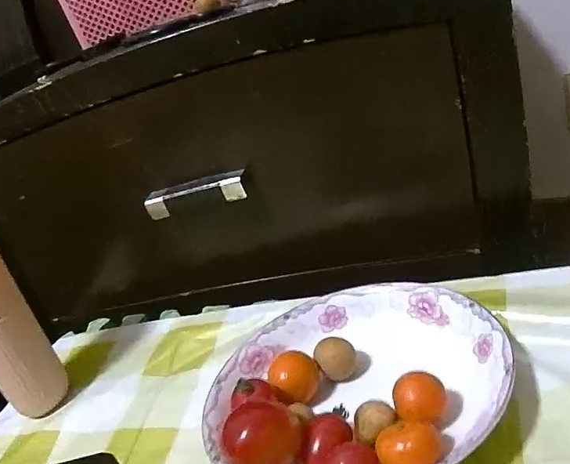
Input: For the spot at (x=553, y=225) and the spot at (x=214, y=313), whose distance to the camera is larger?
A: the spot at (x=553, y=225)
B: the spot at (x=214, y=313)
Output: A
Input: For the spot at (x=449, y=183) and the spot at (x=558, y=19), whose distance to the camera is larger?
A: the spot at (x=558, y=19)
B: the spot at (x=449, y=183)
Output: A
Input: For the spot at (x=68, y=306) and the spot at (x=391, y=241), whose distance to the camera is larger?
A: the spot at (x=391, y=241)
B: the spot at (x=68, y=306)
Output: B
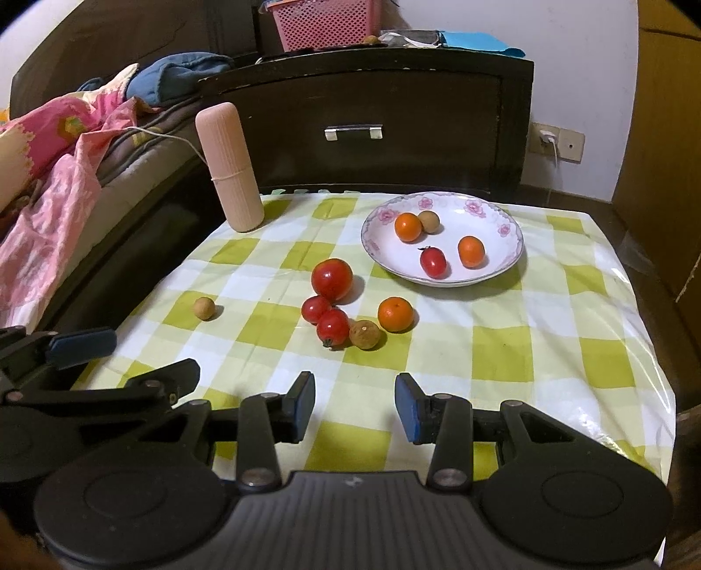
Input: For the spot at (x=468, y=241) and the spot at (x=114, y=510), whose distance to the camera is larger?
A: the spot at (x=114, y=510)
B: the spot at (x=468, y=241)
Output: B
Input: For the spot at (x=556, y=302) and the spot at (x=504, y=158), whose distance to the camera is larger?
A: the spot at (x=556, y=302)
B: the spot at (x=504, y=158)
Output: B
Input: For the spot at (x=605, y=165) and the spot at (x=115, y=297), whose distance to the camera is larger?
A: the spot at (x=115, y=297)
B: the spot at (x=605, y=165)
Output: B
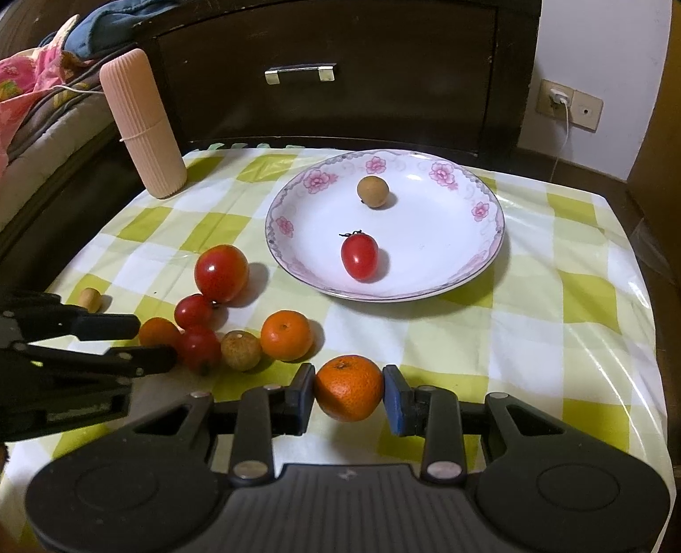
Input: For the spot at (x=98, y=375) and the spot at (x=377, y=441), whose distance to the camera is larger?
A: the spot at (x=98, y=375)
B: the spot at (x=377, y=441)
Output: B
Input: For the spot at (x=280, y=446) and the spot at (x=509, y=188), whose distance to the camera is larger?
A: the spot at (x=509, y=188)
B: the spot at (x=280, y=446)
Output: A
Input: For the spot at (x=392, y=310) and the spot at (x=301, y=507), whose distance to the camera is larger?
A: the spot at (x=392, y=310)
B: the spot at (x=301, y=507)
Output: A
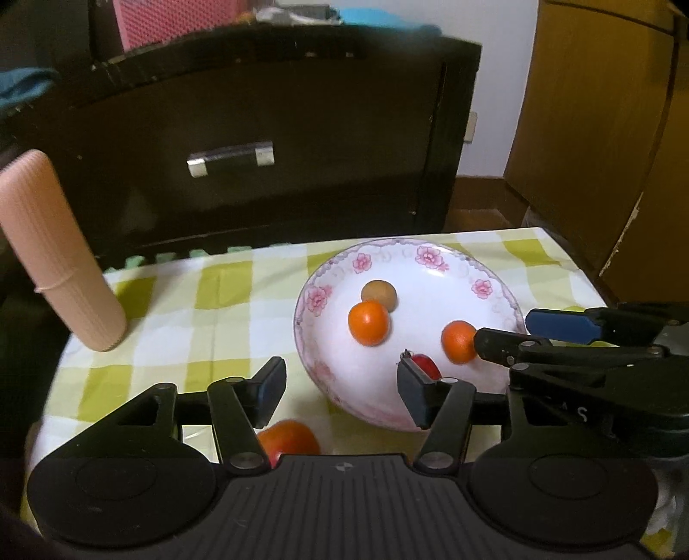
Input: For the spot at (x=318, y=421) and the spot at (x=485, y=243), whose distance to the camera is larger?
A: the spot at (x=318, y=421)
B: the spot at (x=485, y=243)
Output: B
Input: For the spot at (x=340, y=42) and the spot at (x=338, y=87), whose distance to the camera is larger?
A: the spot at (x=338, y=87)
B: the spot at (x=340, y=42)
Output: A
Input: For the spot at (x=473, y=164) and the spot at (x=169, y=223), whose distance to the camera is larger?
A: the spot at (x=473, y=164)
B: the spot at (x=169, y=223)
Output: A
